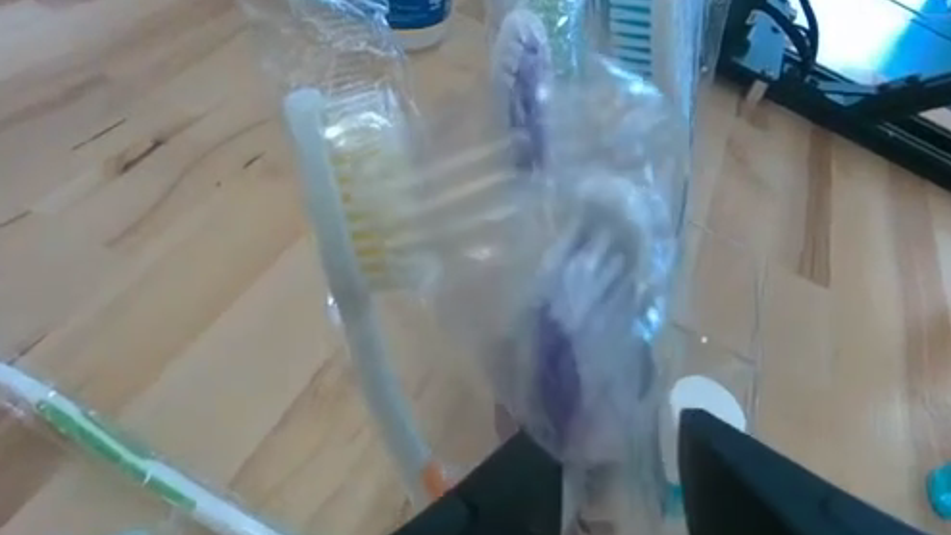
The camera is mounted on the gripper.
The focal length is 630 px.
**Question:** Looking at a see-through print of this image from the printed side, is the toothbrush at pixel (79, 426) to the right or left of the blue label at pixel (432, 10)?
**Answer:** left

**Question:** If the arm is centered on the blue label at pixel (432, 10) and needs to be centered on the toothbrush at pixel (79, 426), does it move left or right in the camera view?
**Answer:** left

